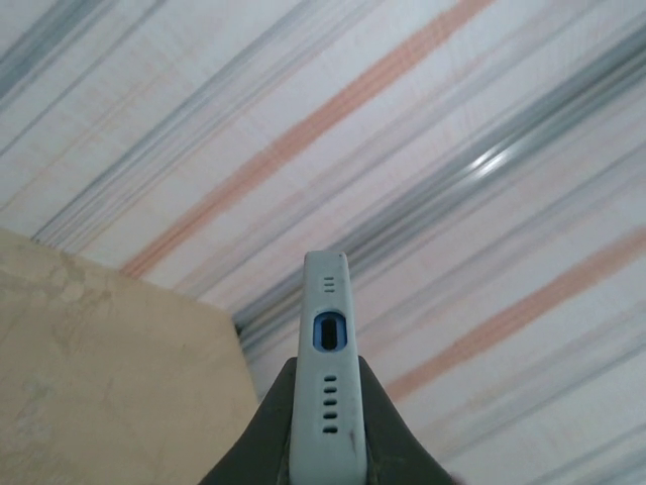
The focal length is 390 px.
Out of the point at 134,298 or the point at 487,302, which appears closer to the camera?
the point at 134,298

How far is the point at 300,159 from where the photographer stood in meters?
0.56

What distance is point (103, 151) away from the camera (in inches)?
17.13

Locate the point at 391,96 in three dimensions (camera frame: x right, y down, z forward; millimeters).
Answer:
(100, -199, 544)

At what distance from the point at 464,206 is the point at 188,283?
1.677 feet

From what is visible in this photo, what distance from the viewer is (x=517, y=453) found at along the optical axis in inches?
21.56

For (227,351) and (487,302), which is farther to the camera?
(227,351)

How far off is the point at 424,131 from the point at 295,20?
0.29 metres

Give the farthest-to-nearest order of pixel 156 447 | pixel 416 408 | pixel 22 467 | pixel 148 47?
pixel 416 408
pixel 156 447
pixel 148 47
pixel 22 467

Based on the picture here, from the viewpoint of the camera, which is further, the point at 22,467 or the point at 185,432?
the point at 185,432

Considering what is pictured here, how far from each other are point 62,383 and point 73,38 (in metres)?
0.33

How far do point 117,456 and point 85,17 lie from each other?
42.1 cm

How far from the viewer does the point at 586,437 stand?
1.710 feet

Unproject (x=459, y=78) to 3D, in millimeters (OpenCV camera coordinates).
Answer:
(205, -235, 569)

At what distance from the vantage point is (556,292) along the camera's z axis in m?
0.60

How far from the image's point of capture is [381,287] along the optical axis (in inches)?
28.91

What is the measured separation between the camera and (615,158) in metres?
0.64

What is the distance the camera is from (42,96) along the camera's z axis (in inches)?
14.61

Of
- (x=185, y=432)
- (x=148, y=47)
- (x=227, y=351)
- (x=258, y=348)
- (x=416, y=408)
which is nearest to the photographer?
(x=148, y=47)

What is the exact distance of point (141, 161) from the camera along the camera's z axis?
46.5 centimetres

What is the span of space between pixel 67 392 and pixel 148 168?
10.23 inches

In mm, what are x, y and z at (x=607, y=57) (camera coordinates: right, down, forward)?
(490, -310, 662)

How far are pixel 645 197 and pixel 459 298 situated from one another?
0.32 m
